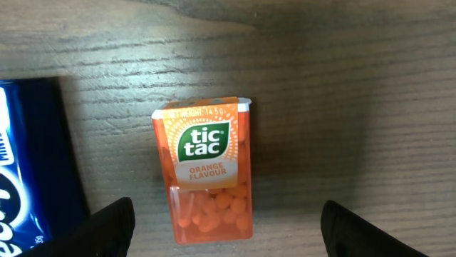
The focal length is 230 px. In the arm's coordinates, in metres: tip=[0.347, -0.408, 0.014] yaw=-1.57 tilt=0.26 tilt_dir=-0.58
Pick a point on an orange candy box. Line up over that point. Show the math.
Orange candy box: pixel (207, 168)
Going straight down, the gripper lands at: (222, 209)
Offset right in the image: about -0.006 m
Offset up in the image: about 0.020 m
Image right, in the arm's axes = (cos(yaw), sin(yaw)) = (cos(-1.57), sin(-1.57)) = (0.001, -1.000)
Image up, in the arm's axes = (-sin(yaw), cos(yaw)) = (1.000, 0.001)
Move = offset right * image right + offset up * image up = -0.006 * (0.001, -1.000) + 0.020 * (1.000, 0.001) = (0.020, 0.006) m
New position = tip + move = (0.347, -0.408) + (0.020, 0.006) = (0.367, -0.402) m
Distance to move = sqrt(0.020^2 + 0.006^2) = 0.021 m
Lined up before the move (within 0.02 m)? 0.021 >= 0.02, so no
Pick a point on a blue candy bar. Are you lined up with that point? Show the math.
Blue candy bar: pixel (28, 164)
Going straight down, the gripper lands at: (222, 209)
Offset right in the image: about -0.076 m
Offset up in the image: about 0.023 m
Image right, in the arm's axes = (cos(yaw), sin(yaw)) = (cos(-1.57), sin(-1.57)) = (0.001, -1.000)
Image up, in the arm's axes = (-sin(yaw), cos(yaw)) = (1.000, 0.001)
Move = offset right * image right + offset up * image up = -0.076 * (0.001, -1.000) + 0.023 * (1.000, 0.001) = (0.023, 0.076) m
New position = tip + move = (0.347, -0.408) + (0.023, 0.076) = (0.370, -0.332) m
Distance to move = sqrt(0.023^2 + 0.076^2) = 0.079 m
Lined up (within 0.02 m)? 0.079 >= 0.02, so no
